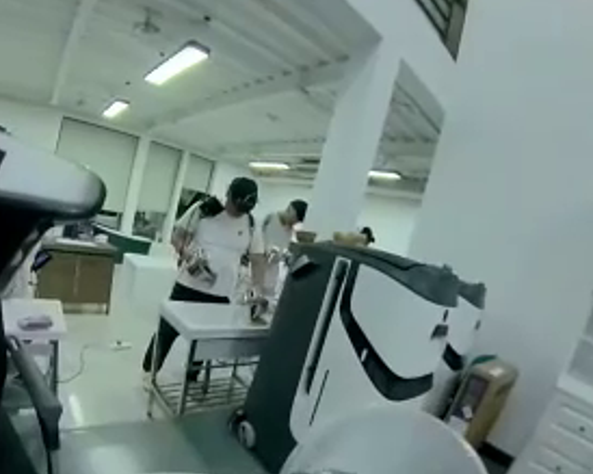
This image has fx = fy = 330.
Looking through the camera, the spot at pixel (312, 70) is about 9.6 feet away.
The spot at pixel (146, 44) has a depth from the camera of 9.5 feet.
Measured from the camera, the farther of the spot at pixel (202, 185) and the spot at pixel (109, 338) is the spot at pixel (202, 185).
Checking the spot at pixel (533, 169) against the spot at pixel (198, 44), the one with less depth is the spot at pixel (533, 169).
